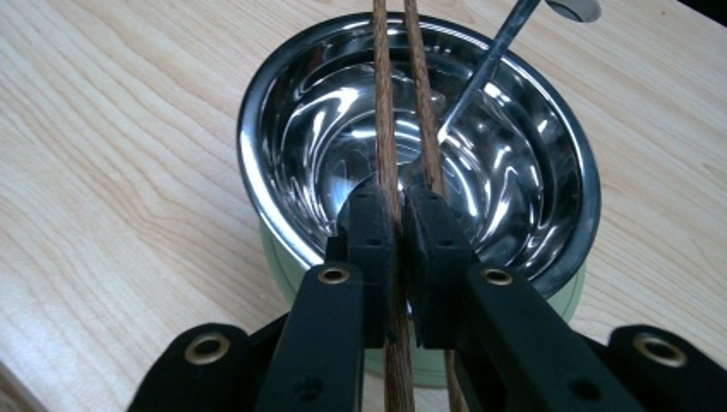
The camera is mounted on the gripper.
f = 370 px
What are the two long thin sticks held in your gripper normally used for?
Picking up food
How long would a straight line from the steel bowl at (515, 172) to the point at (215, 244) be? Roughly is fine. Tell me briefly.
Looks like 14 centimeters.
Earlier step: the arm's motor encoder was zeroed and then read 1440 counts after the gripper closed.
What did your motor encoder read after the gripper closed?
1440 counts
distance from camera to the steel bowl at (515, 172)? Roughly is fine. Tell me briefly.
Depth: 17 centimeters.
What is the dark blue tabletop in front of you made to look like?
The tabletop isn't dark blue; it is a light tan with a wood-grain look.
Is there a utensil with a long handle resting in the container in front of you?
Yes, a utensil with a long handle is resting in it.
